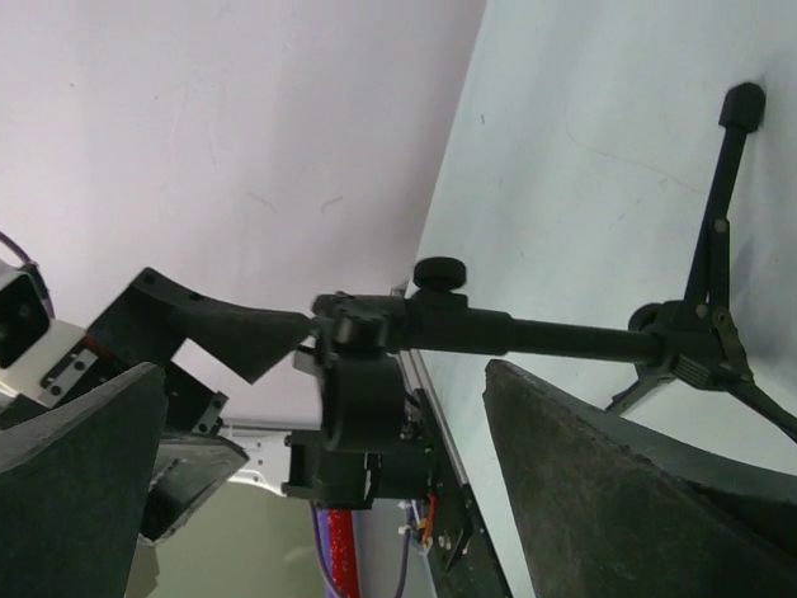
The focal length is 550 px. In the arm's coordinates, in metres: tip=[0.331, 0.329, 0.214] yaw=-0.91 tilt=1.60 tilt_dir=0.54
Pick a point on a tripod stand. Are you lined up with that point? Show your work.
Tripod stand: pixel (679, 342)
Going straight down, the gripper lands at: (371, 376)
Offset right in the picture ≈ -0.019 m (measured in the arm's xy plane; from this camera angle, the point appears right of the landing spot)
Offset up in the picture ≈ 0.058 m
Picture right, in the arm's axes = (cos(yaw), sin(yaw)) = (cos(-0.91), sin(-0.91)) = (0.614, -0.790)
Picture up, in the arm's axes = (-sin(yaw), cos(yaw)) = (0.790, 0.614)
Move = offset right * picture right + offset up * picture up = -0.019 * (0.614, -0.790) + 0.058 * (0.790, 0.614) = (0.034, 0.051) m
Target = tip + move = (0.331, 0.329) + (0.034, 0.051) = (0.365, 0.380) m
Length of the move = sqrt(0.034^2 + 0.051^2) = 0.061 m
Lined up (within 0.02 m)? 0.061 >= 0.02, so no
